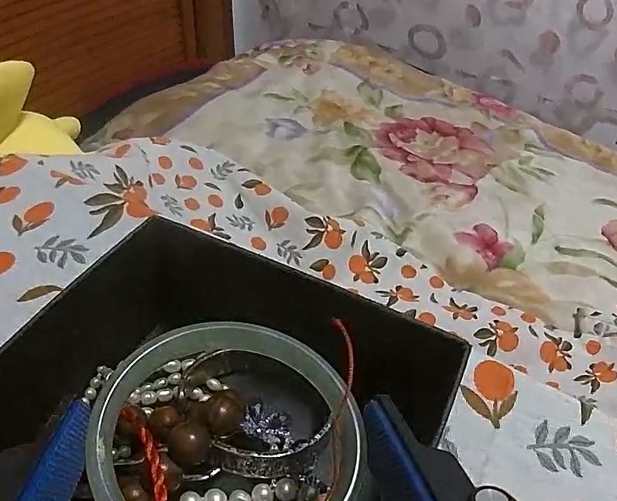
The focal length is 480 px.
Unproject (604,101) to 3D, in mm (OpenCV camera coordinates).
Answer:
(1179, -588, 1543)

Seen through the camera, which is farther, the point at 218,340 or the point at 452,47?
the point at 452,47

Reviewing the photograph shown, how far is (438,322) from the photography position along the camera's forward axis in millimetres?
552

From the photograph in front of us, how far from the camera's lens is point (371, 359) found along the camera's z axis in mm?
159

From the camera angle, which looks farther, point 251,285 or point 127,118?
point 127,118

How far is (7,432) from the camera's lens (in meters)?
0.133

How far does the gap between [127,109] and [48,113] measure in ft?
0.538

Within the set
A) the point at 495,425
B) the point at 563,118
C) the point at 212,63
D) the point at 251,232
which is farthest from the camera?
the point at 563,118

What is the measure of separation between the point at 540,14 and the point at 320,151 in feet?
4.195

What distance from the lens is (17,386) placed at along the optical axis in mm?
134

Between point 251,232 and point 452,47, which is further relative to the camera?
point 452,47

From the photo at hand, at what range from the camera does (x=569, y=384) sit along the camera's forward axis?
48.0cm

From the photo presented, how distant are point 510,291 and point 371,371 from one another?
1.779 ft

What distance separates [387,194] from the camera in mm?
788

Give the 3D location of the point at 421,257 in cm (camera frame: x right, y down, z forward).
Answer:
(16.2, 0.9, 66.8)

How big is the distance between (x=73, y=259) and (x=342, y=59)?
42.71 inches

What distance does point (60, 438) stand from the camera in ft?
0.284

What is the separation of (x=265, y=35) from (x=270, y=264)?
2.188 meters

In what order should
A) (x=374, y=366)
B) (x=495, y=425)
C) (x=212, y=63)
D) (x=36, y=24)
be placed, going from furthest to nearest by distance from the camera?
1. (x=212, y=63)
2. (x=36, y=24)
3. (x=495, y=425)
4. (x=374, y=366)

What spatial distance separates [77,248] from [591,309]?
0.640 metres

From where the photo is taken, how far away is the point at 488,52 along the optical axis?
1.684m

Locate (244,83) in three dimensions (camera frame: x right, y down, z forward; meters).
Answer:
(-0.133, -0.372, 1.010)

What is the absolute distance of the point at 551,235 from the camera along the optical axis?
2.486 ft
